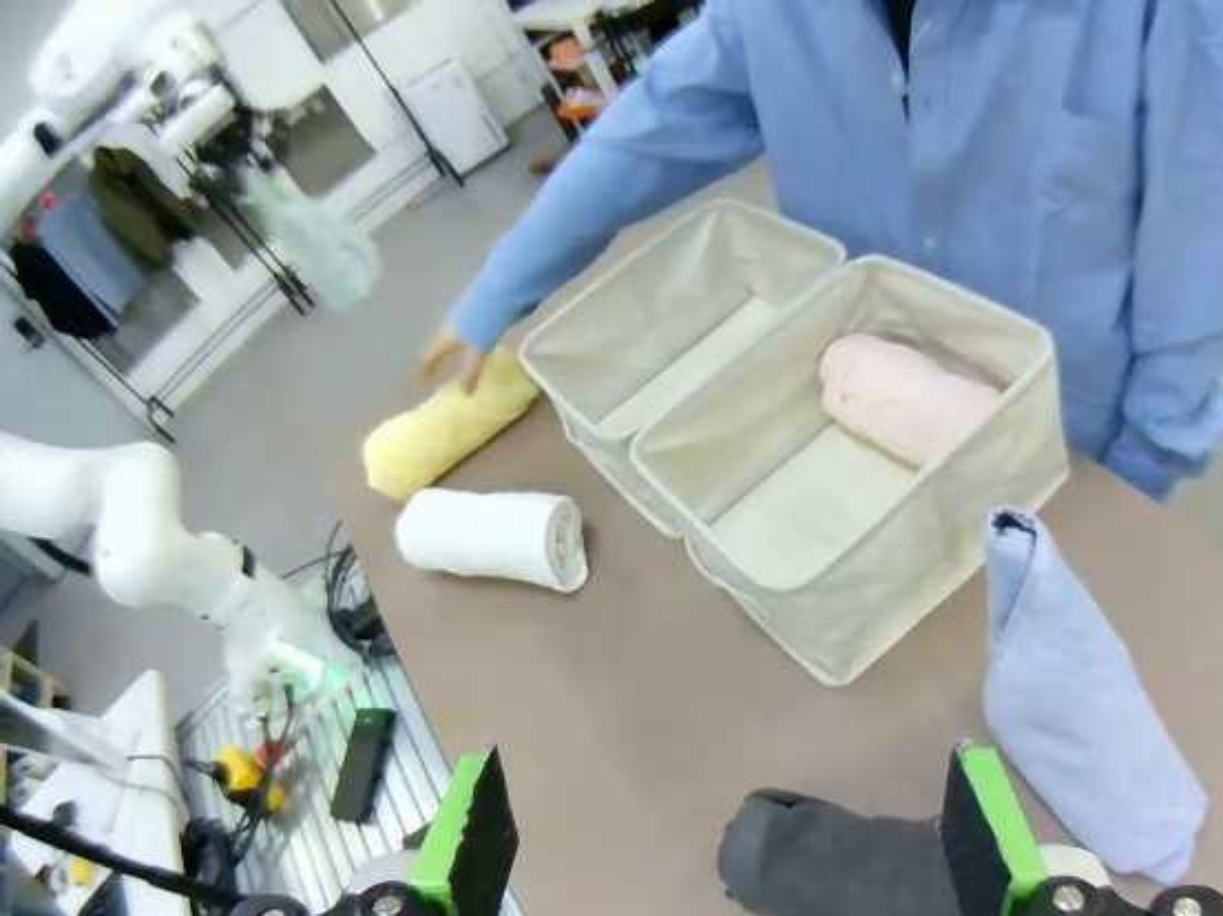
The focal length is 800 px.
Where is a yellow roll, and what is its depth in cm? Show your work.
Position in the image: (414, 448)
Endpoints: (427, 399), (467, 455)
Apparent size = sqrt((467 - 427)^2 + (455 - 399)^2) = 69 px
Actual size: about 8.2 cm
Distance from the camera = focal length * actual size / apparent size = 800 * 8.2 / 69 = 95.1 cm
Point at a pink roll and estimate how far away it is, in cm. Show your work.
Position in the image: (887, 392)
Endpoints: (878, 445), (921, 355)
Apparent size = sqrt((921 - 878)^2 + (445 - 355)^2) = 100 px
Actual size: about 8.4 cm
Distance from the camera = focal length * actual size / apparent size = 800 * 8.4 / 100 = 67.2 cm
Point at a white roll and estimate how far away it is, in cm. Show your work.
Position in the image: (498, 536)
Endpoints: (488, 575), (501, 494)
Apparent size = sqrt((501 - 488)^2 + (575 - 494)^2) = 82 px
Actual size: about 7.9 cm
Distance from the camera = focal length * actual size / apparent size = 800 * 7.9 / 82 = 77.1 cm
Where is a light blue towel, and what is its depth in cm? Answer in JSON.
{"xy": [1073, 720], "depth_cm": 43.0}
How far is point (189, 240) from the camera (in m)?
3.27
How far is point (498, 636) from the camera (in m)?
0.77
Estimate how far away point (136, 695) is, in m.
1.06
